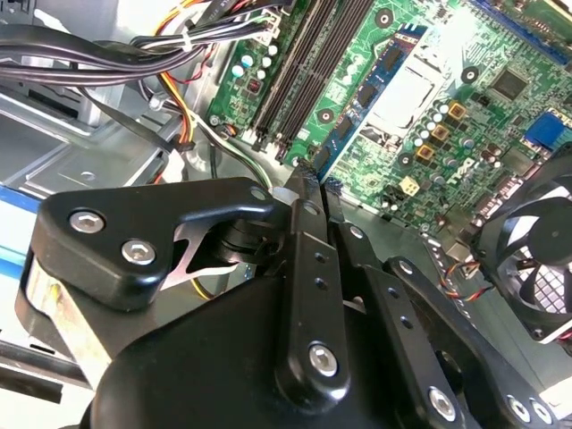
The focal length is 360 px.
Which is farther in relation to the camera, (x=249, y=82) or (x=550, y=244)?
(x=249, y=82)

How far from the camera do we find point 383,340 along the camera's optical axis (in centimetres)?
7.9

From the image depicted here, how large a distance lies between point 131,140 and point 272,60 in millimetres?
109

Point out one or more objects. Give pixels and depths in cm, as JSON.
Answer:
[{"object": "processor socket", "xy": [407, 85], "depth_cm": 24.9}, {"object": "fan", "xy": [536, 259], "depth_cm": 21.1}]

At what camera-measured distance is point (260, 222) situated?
0.11 metres

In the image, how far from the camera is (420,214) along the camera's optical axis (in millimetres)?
310

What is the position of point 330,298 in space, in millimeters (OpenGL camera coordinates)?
(10, -19, -79)

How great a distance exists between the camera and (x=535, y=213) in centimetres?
22.9

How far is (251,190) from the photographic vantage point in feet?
0.38

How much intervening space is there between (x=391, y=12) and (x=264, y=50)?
8.6 centimetres

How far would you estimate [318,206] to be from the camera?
13.1 centimetres

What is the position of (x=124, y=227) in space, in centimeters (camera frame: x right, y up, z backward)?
(-3.4, -0.3, -7.6)

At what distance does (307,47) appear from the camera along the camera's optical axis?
0.781ft

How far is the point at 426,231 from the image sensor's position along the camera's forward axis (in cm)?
32.0

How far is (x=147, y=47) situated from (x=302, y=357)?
0.589ft

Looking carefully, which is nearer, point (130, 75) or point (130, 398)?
point (130, 398)

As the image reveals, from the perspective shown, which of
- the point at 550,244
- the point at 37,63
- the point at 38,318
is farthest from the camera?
the point at 550,244

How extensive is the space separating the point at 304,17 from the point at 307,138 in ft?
0.28
